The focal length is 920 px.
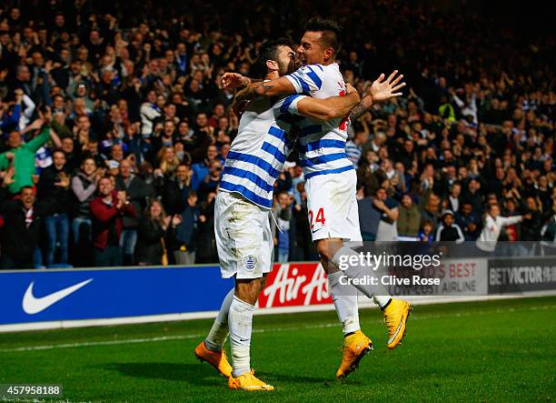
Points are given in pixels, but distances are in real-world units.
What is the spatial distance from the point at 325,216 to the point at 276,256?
31.8 feet

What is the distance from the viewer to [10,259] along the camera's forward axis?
1338 centimetres

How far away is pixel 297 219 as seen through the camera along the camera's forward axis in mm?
16828

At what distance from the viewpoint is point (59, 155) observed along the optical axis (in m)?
14.1

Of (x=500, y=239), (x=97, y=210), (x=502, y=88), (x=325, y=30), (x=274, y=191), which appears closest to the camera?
(x=325, y=30)

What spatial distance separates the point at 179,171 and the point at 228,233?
8415mm

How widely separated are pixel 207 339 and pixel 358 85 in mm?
16748

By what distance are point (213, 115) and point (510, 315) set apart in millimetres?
6861

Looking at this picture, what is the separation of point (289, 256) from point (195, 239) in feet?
7.08

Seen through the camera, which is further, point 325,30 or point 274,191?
point 274,191

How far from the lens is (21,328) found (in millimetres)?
12961

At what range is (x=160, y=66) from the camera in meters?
18.4

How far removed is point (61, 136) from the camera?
15.0m

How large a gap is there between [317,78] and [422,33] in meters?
23.4

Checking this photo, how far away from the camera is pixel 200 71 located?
1898cm

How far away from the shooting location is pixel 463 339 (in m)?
11.2

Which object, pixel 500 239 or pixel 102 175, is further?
pixel 500 239

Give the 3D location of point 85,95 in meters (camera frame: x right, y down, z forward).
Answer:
(-3.43, -1.88, 16.50)

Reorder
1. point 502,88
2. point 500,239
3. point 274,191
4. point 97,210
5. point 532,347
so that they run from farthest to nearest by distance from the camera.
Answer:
1. point 502,88
2. point 500,239
3. point 274,191
4. point 97,210
5. point 532,347

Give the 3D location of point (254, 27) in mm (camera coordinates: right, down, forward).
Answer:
(-599, -4484, 23875)

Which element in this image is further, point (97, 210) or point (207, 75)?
point (207, 75)

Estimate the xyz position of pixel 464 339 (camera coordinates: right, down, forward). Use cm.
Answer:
(226, 167, 1120)

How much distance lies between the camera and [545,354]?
30.4 ft
